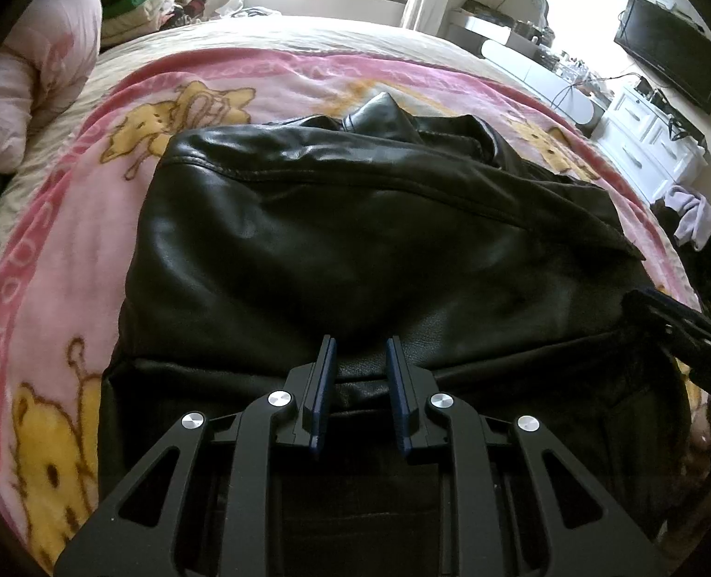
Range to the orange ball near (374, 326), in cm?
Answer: I can't answer that: there isn't an orange ball in the photo.
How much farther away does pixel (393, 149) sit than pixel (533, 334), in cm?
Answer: Approximately 3.7 cm.
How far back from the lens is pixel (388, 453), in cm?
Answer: 10.7 cm.
